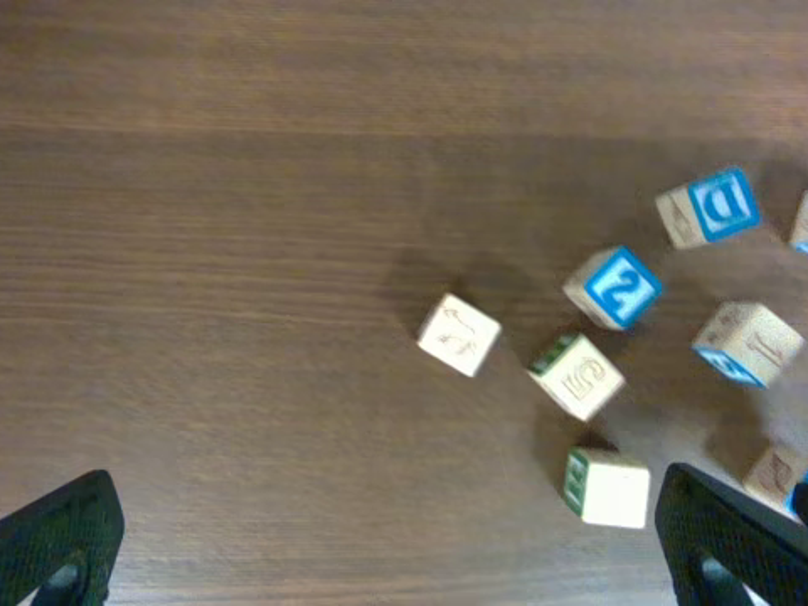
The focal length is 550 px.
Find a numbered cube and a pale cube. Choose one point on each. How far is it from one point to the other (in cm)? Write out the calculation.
Numbered cube: at (707, 209), depth ≈ 26.8 cm
Pale cube: at (457, 335), depth ≈ 26.8 cm
Difference across the image ≈ 13.9 cm
Depth difference = 26.8 − 26.8 = 0.0 cm
Total distance = √(difference across the image² + depth difference²) = √(13.9² + 0.0²) = 13.9 cm
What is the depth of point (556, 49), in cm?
30.1
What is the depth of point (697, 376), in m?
0.299
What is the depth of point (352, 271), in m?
0.299
